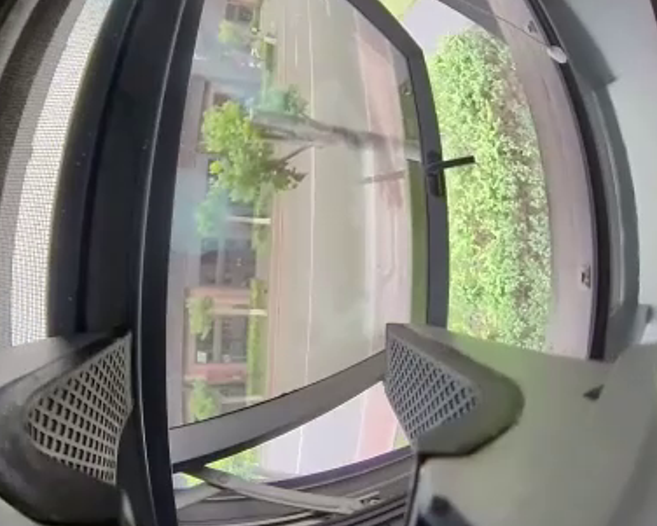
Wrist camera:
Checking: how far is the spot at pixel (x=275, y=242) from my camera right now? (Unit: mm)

241 mm

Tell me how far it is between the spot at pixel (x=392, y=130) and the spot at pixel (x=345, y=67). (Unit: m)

0.192 m

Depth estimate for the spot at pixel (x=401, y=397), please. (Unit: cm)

10.2 cm

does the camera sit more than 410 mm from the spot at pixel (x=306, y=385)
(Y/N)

N

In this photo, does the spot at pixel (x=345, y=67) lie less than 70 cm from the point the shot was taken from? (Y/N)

Y

